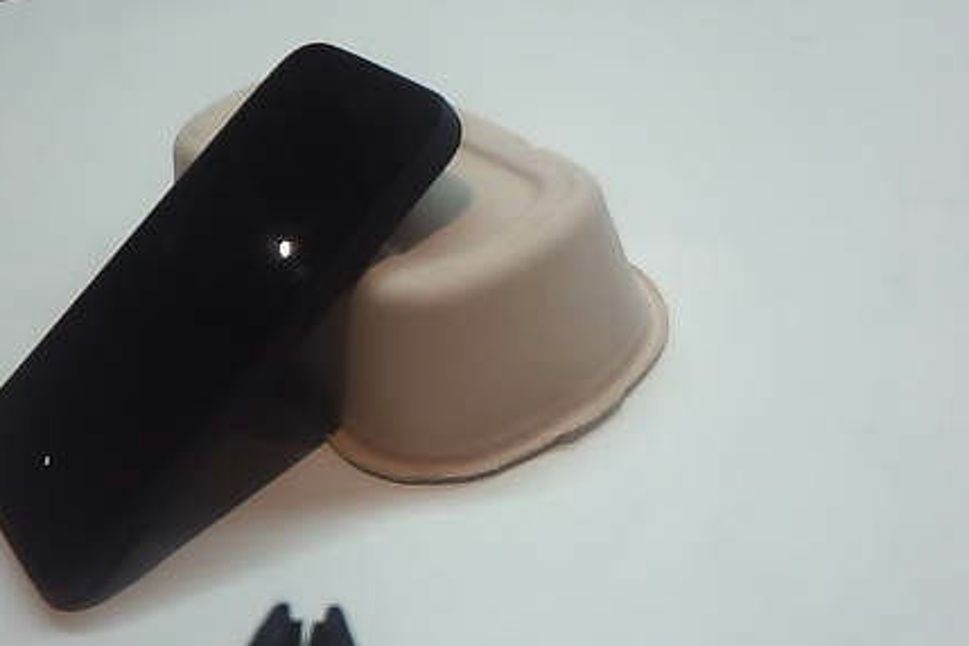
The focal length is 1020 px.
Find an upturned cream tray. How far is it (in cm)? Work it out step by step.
Pixel: (507, 287)
Endpoints: (393, 479), (595, 183)
Size in the image = sqrt((595 - 393)**2 + (479 - 183)**2) = 358 px
True size ~ 10.1 cm
Distance from the camera = focal length * true size / size in the image = 1020 * 10.1 / 358 = 28.8 cm
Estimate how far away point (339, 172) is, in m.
0.28
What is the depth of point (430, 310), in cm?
26.8
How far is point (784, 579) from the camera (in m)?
0.24
